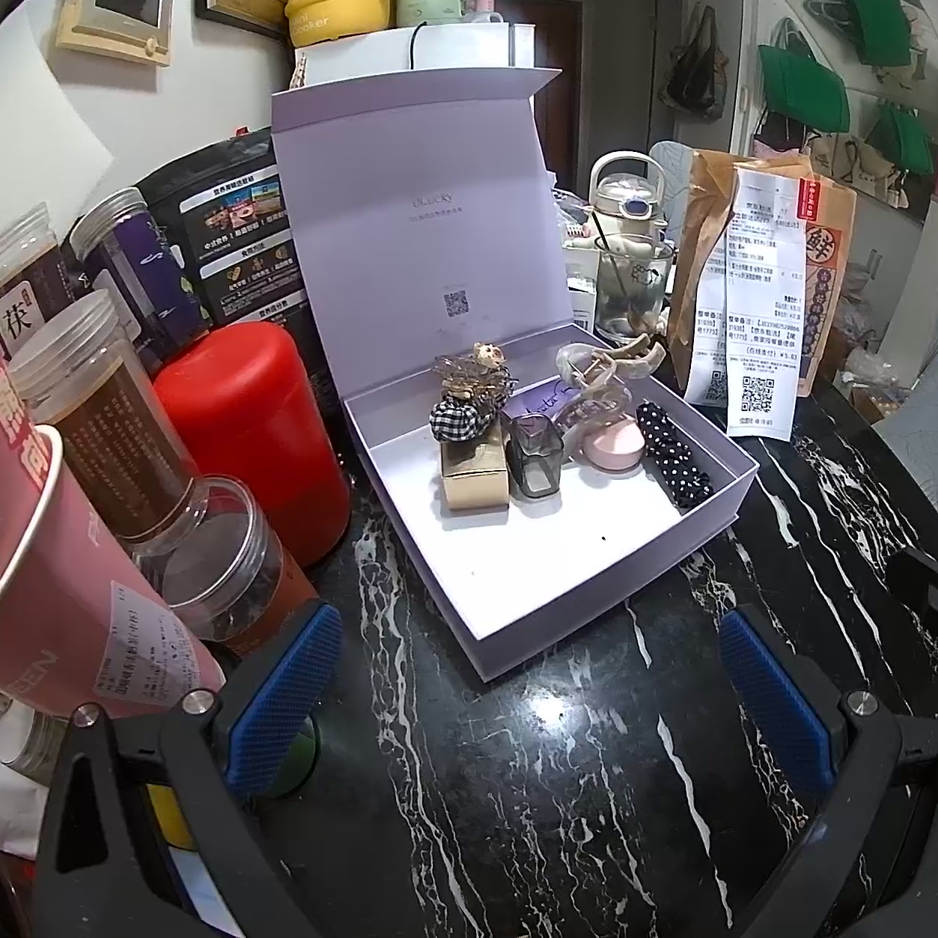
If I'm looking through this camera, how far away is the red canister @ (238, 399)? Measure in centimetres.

19.8 cm

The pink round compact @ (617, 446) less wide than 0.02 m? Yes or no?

No

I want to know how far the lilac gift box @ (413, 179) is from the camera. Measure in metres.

0.294 m

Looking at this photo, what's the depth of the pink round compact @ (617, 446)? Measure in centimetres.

34.4 cm

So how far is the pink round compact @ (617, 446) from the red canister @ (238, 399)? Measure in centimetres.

26.0 cm

